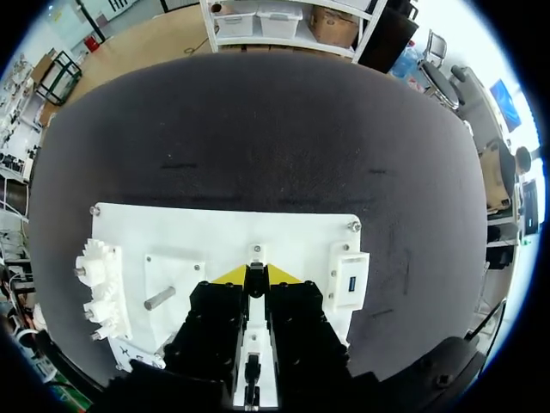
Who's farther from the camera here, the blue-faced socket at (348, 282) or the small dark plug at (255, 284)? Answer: The blue-faced socket.
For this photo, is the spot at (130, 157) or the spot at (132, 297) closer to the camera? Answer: The spot at (132, 297).
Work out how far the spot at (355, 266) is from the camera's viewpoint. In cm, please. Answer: 12.4 centimeters.
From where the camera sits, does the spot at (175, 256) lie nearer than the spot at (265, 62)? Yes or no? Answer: Yes.
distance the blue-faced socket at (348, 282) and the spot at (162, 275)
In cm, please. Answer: 15.7 centimeters.
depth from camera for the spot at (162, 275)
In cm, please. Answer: 13.4 centimeters.
